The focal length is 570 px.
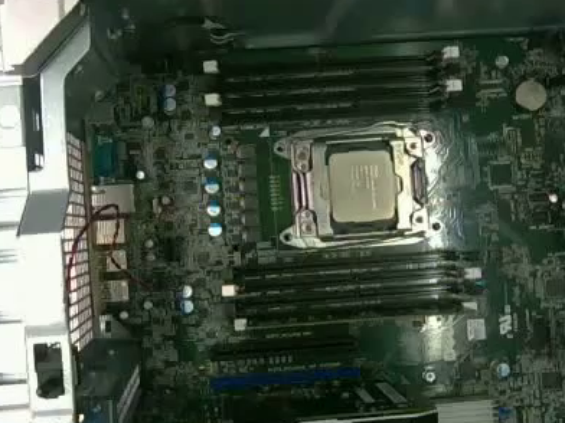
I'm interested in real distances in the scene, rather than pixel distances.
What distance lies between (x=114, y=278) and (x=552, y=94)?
0.300 m

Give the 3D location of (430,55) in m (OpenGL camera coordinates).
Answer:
(0.092, 0.098, -0.370)

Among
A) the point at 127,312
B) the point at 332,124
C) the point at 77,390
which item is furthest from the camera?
the point at 332,124

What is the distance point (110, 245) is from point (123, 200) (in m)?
0.028

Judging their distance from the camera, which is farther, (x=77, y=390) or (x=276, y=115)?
(x=276, y=115)

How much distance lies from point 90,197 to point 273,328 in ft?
0.449

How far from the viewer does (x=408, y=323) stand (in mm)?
368

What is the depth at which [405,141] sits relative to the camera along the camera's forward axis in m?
0.367

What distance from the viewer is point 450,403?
0.362m

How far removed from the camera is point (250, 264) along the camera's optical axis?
0.354 meters

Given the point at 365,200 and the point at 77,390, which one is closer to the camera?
the point at 77,390

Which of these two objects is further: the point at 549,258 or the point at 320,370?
the point at 549,258

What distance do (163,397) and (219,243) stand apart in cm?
10.1

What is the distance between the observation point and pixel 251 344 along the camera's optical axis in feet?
1.161

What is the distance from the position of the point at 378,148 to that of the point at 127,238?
164 mm

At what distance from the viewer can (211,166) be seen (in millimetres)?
347

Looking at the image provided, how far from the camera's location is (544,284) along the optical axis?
14.97 inches

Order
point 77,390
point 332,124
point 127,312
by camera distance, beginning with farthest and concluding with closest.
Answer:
point 332,124
point 127,312
point 77,390

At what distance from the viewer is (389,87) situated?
0.368 metres

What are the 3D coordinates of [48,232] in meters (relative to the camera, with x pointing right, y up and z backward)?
(-0.084, -0.008, -0.197)

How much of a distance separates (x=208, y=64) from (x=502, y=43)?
0.627ft

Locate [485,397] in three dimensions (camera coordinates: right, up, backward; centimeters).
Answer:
(12.5, -11.6, -36.9)

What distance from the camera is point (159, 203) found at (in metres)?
0.349
